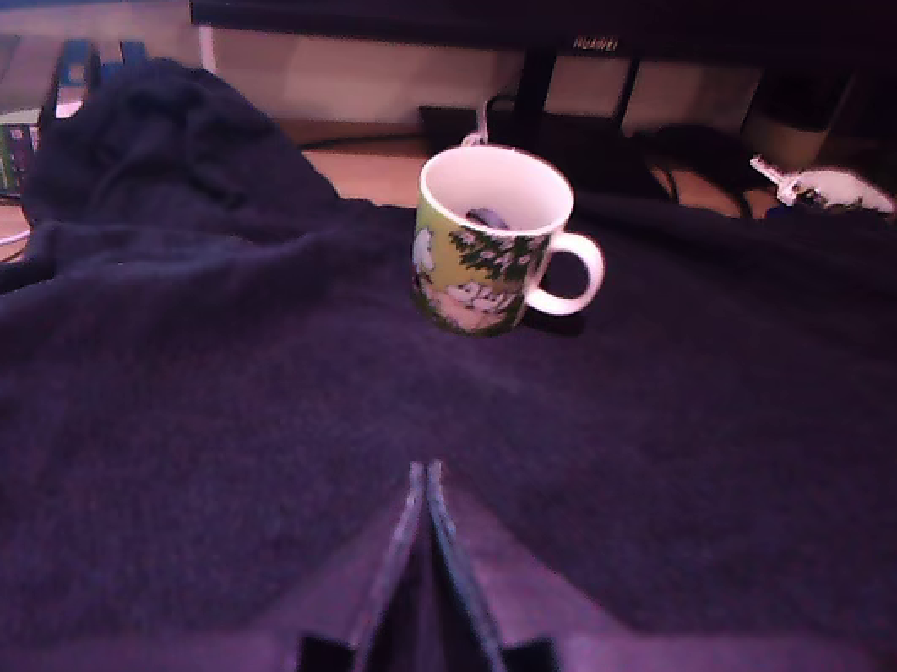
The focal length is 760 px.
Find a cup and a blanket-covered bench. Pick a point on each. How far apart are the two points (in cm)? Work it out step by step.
Cup: pixel (487, 240), depth ≈ 38.3 cm
Blanket-covered bench: pixel (186, 414), depth ≈ 34.9 cm
Difference in the image plane ≈ 16.5 cm
Depth difference = 38.3 − 34.9 = 3.4 cm
Total distance = √(difference in the image plane² + depth difference²) = √(16.5² + 3.4²) = 16.8 cm
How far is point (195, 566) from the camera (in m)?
0.291
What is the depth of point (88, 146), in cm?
47.1
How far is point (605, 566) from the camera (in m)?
0.319
